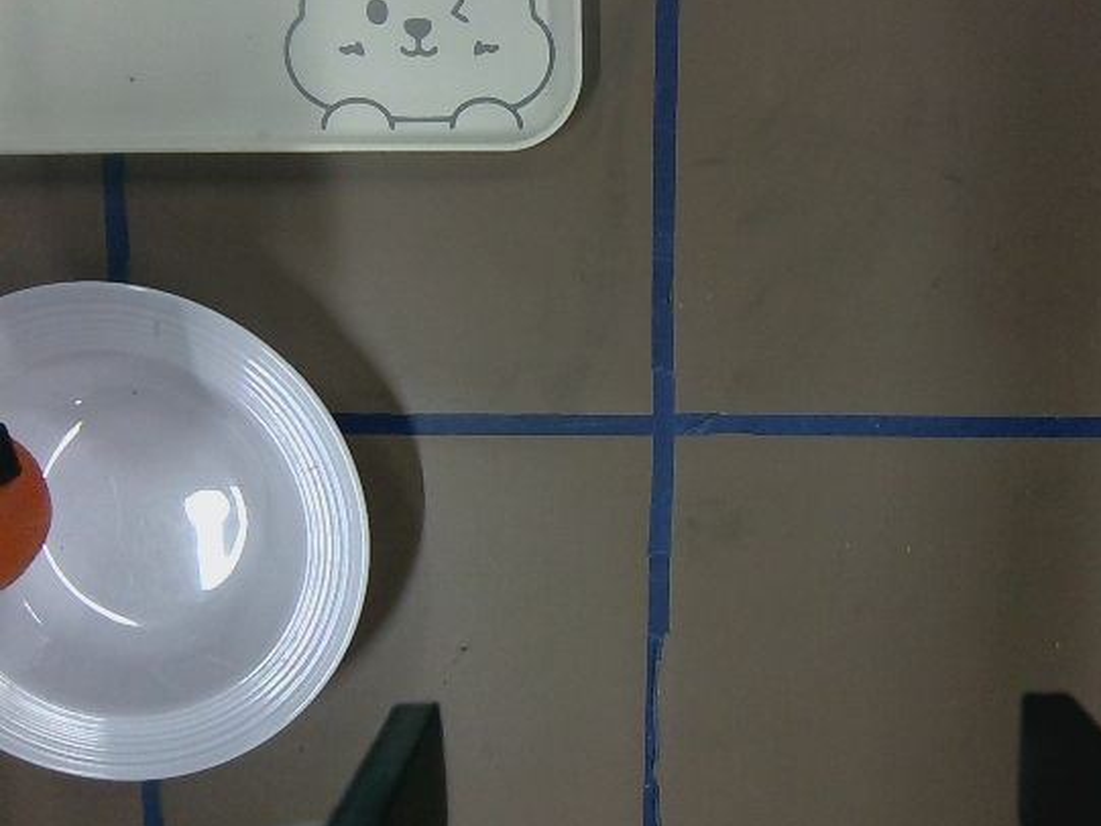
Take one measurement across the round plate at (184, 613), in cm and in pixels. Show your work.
Physical span ≈ 21.7 cm
Edge pixels: (184, 300), (184, 772)
Apparent span = 772 - 300 = 472 px
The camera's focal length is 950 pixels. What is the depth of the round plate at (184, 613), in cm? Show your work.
Depth = focal length * physical span / apparent span = 950 * 21.7 / 472 = 43.7 cm
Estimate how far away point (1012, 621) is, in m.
0.461
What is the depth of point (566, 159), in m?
0.422
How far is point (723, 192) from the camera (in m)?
0.426
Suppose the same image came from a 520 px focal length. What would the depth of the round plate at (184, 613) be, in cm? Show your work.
Depth = focal length * physical span / apparent span = 520 * 21.7 / 472 = 23.9 cm
